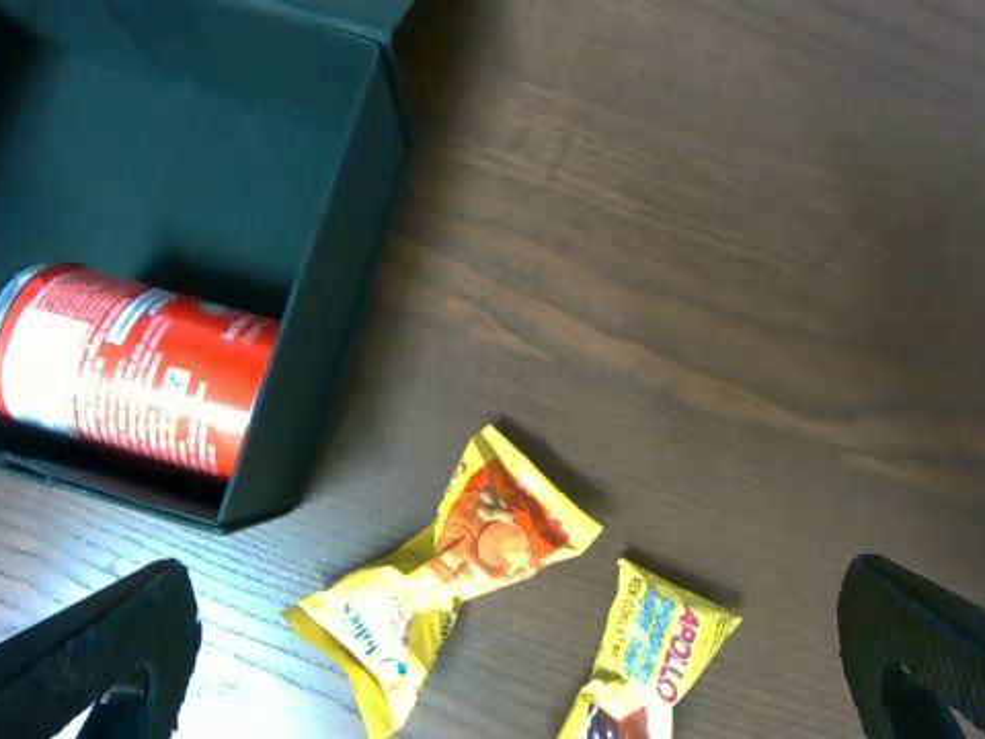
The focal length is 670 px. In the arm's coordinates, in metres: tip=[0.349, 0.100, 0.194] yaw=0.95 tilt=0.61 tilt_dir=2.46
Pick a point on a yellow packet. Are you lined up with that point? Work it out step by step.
Yellow packet: pixel (509, 526)
Spot straight below the gripper: (489, 532)
Gap right in the image ≈ 0.008 m
Gap up in the image ≈ 0.001 m
Image right, in the arm's axes = (cos(yaw), sin(yaw)) = (cos(0.95), sin(0.95)) = (0.582, 0.813)
Image up, in the arm's axes = (-sin(yaw), cos(yaw)) = (-0.813, 0.582)
Move = gap right × image right + gap up × image up = 0.008 × (0.582, 0.813) + 0.001 × (-0.813, 0.582) = (0.004, 0.007) m
Goal = tip + move = (0.349, 0.100) + (0.004, 0.007) = (0.353, 0.107) m
Length of the move = √(0.004² + 0.007²) = 0.008 m
Lined up (within 0.02 m)? 0.008 < 0.02, so yes
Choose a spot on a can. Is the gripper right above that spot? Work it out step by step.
Can: pixel (117, 362)
Spot straight below the gripper: (489, 532)
Gap right in the image ≈ -0.131 m
Gap up in the image ≈ 0.058 m
Image right, in the arm's axes = (cos(yaw), sin(yaw)) = (cos(0.95), sin(0.95)) = (0.582, 0.813)
Image up, in the arm's axes = (-sin(yaw), cos(yaw)) = (-0.813, 0.582)
Move = gap right × image right + gap up × image up = -0.131 × (0.582, 0.813) + 0.058 × (-0.813, 0.582) = (-0.123, -0.073) m
Goal = tip + move = (0.349, 0.100) + (-0.123, -0.073) = (0.226, 0.027) m
Length of the move = √((-0.123)² + (-0.073)²) = 0.143 m
Lined up (within 0.02 m)? 0.143 ≥ 0.02, so no
